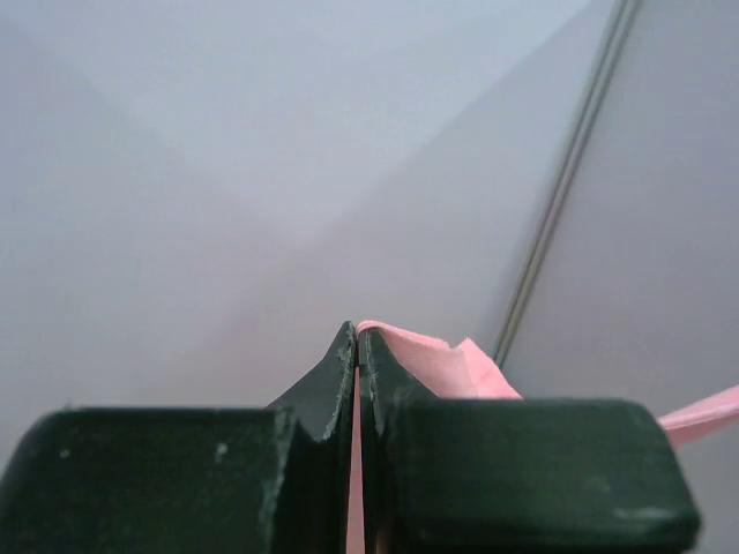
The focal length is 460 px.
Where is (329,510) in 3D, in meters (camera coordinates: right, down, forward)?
(-0.006, 0.031, 0.061)

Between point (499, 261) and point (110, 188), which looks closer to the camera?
point (110, 188)

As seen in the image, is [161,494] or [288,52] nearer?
[161,494]

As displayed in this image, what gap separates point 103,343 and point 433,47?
2.163 feet

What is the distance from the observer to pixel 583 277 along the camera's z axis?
952 millimetres

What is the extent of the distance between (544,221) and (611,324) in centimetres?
25.8

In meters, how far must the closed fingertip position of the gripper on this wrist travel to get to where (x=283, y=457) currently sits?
0.116

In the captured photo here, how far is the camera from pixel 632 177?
0.843 meters

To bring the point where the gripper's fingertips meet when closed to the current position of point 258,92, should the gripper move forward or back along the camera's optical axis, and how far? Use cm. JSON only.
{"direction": "forward", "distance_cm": 44.5}

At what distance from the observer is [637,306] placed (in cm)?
85.8

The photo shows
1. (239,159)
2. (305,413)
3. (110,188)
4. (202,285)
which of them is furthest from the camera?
(202,285)

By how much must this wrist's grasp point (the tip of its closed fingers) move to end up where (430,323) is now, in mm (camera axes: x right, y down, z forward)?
(133, 78, 844)

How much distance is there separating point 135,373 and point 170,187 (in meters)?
0.307

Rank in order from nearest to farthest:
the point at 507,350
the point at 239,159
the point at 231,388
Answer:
the point at 239,159
the point at 231,388
the point at 507,350

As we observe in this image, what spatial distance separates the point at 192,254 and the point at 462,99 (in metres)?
0.499

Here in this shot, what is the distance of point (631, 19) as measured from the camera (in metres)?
0.809

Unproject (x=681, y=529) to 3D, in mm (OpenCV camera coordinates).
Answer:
(20, 16, 29)

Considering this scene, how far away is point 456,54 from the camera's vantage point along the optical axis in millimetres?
708

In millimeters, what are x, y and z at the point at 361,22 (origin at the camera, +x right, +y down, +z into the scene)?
(-12, -352, 616)

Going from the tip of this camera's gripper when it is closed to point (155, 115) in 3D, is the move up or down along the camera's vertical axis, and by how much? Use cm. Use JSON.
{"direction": "up", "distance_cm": 21.8}

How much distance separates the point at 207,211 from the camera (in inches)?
25.09

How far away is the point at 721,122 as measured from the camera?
0.713 metres

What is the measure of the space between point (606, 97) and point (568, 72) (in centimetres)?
10.3

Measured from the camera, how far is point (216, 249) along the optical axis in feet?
2.200

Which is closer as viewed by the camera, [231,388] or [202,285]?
[202,285]

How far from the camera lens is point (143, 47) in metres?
0.511

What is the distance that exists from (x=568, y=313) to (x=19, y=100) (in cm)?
99.8
